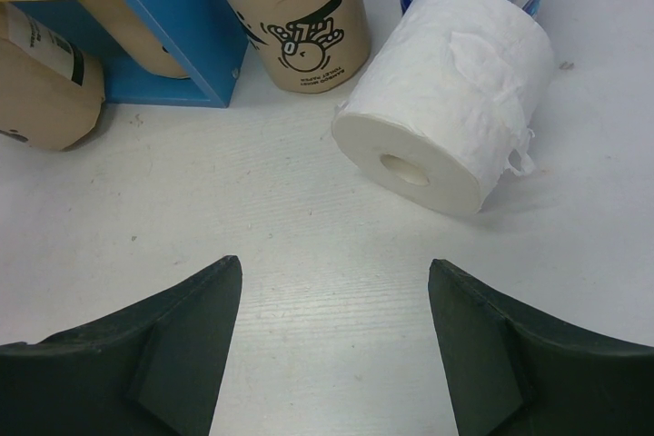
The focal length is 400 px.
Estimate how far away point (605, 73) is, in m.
0.308
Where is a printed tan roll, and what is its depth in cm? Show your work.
Position in the image: (30, 79)
Edge pixels: (1, 132), (42, 26)
Apparent size = √((42 - 1)² + (132 - 26)²) = 114 px
Real size ≈ 9.9 cm
Distance = focal length × real size / apparent size = 400 × 9.9 / 114 = 34.7 cm
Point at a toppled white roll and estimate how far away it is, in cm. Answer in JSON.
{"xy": [431, 127], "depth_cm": 20.7}
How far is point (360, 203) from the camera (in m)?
0.317
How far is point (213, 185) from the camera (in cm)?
35.3
